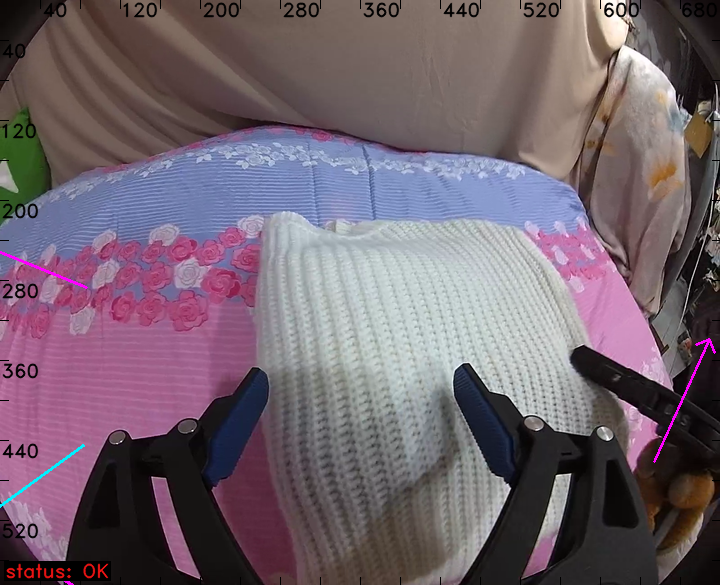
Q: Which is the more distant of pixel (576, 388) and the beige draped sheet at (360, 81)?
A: the beige draped sheet at (360, 81)
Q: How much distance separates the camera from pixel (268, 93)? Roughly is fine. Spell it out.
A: thirty-three centimetres
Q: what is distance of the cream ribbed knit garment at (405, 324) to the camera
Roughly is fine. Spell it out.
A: fifteen centimetres
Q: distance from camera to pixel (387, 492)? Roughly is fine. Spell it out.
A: ten centimetres
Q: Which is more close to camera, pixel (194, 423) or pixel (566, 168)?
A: pixel (194, 423)
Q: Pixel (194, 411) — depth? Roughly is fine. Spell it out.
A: fourteen centimetres
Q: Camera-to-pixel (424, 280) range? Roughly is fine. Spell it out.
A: seventeen centimetres
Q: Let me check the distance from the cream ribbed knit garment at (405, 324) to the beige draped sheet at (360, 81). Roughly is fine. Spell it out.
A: thirty-nine centimetres
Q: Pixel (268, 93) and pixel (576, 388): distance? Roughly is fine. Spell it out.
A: fifty centimetres
